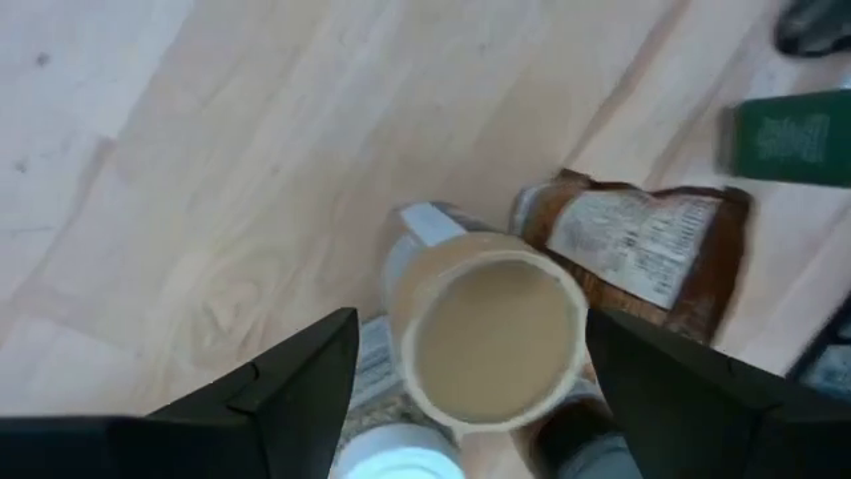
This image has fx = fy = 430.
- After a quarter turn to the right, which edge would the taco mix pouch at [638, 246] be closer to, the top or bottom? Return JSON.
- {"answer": "bottom"}
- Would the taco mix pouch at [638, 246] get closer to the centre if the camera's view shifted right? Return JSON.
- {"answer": "yes"}
